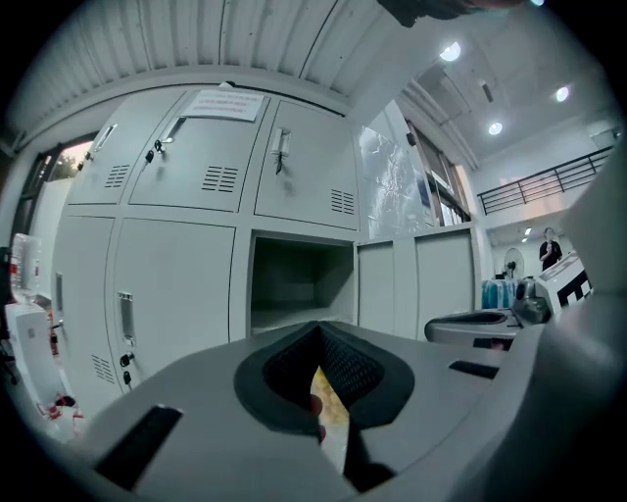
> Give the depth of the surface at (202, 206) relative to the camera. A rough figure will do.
About 24 cm.
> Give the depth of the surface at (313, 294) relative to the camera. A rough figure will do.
About 71 cm.
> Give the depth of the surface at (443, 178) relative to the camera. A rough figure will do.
About 268 cm.
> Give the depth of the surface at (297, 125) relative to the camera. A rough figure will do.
About 35 cm.
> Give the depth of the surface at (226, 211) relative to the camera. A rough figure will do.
About 25 cm.
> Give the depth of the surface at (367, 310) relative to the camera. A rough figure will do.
About 32 cm.
